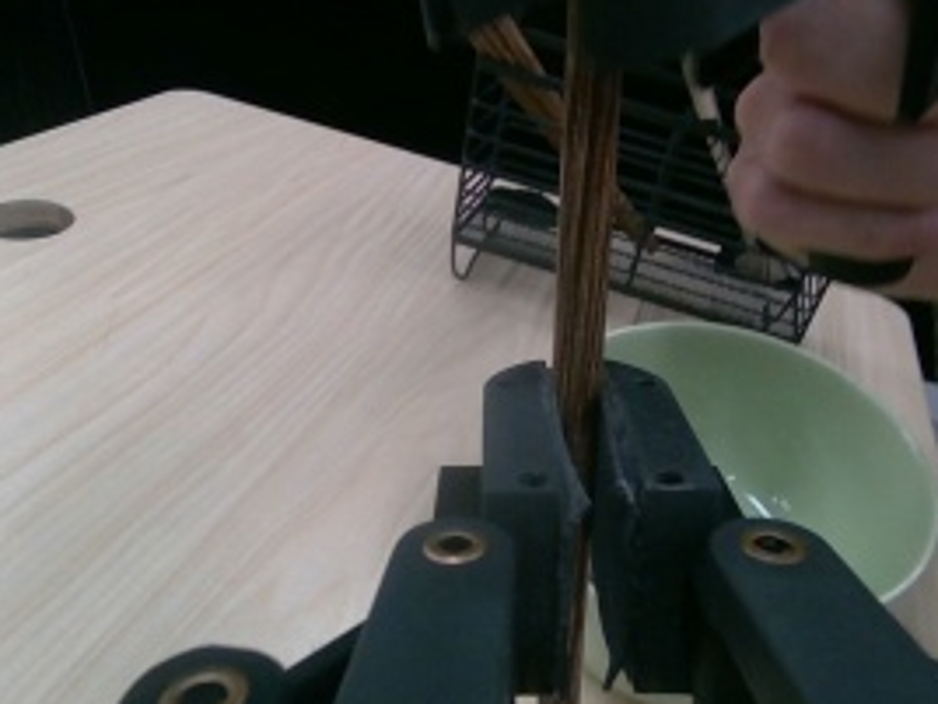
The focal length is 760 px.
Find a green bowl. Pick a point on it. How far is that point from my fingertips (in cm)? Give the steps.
Where the fingertips would meet: pixel (562, 427), depth ~ 11.4 cm
Green bowl: pixel (820, 460), depth ~ 26.9 cm
Forward = object depth - fingertip depth = 26.9 - 11.4 = 15.5 cm
Right of the fingertips ~ 10.5 cm
Down from the fingertips ~ 2.2 cm
Distance = sqrt(forward**2 + right**2 + down**2) = sqrt(15.5**2 + 10.5**2 + 2.2**2) = 18.9 cm
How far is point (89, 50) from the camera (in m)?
1.392
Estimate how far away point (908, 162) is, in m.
0.150
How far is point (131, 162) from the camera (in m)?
0.507
